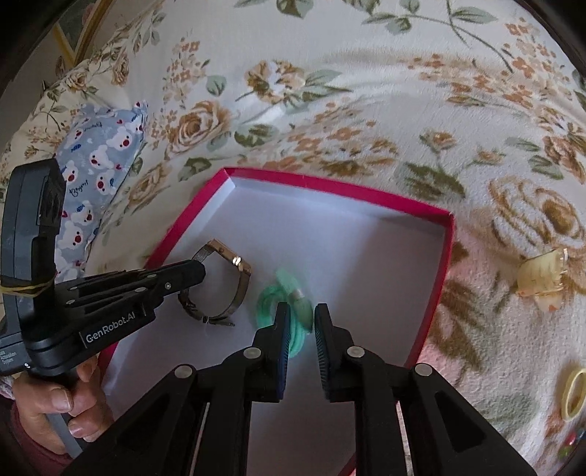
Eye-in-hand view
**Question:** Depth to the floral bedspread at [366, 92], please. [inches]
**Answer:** The depth is 9.7 inches.

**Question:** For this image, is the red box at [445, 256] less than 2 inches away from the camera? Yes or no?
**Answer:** no

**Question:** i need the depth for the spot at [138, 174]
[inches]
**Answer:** The camera is 17.3 inches from the spot at [138, 174].

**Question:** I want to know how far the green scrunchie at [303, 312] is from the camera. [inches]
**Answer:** Close to 4.7 inches.

